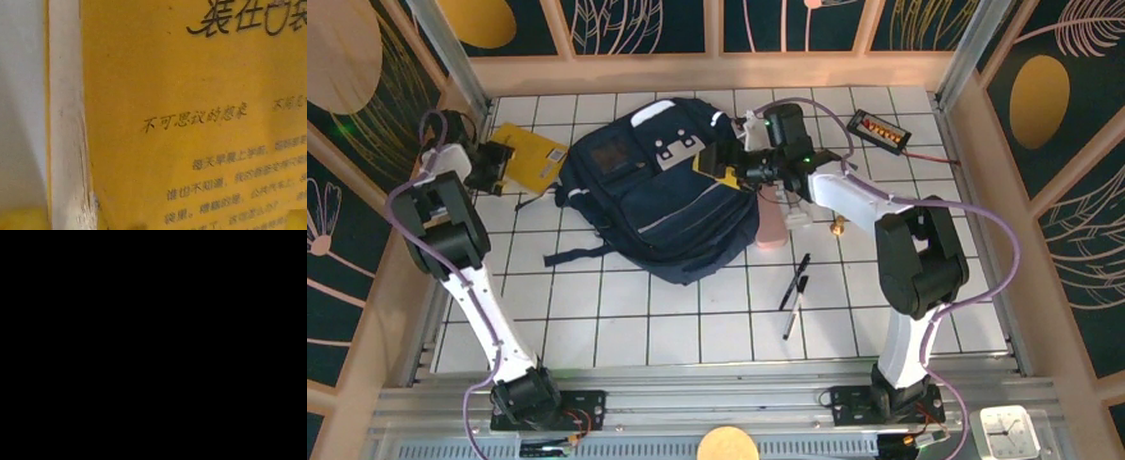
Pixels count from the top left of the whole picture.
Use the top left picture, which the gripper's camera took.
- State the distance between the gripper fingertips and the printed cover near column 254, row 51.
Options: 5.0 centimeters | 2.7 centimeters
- 5.0 centimeters
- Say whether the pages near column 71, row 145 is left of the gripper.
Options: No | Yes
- Yes
